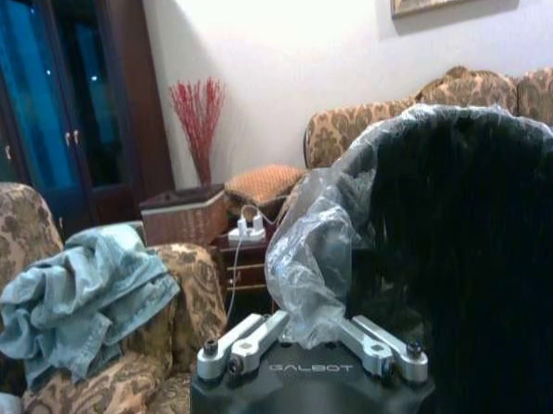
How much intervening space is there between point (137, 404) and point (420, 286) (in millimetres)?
782

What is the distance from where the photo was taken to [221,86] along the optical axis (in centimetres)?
225.9

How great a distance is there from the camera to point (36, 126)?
216.8 cm

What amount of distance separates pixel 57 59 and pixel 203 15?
982 millimetres

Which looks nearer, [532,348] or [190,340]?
[532,348]

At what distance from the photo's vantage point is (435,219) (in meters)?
0.207

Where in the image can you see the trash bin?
[478, 260]

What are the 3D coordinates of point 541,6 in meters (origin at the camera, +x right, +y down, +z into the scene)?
(1.637, -0.927, 1.804)

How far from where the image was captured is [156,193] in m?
2.264

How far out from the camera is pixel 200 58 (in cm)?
225.1

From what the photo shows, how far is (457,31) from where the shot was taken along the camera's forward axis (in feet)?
6.268

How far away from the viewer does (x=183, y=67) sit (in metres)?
2.285

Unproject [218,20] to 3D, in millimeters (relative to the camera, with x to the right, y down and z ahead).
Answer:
(-416, -1010, 2179)

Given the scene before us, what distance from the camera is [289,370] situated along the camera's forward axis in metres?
0.121

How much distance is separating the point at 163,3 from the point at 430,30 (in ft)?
6.170

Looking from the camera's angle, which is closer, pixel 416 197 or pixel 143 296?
pixel 416 197

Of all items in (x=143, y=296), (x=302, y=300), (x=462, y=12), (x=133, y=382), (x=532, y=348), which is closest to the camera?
(x=302, y=300)

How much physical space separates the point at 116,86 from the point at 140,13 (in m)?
0.493
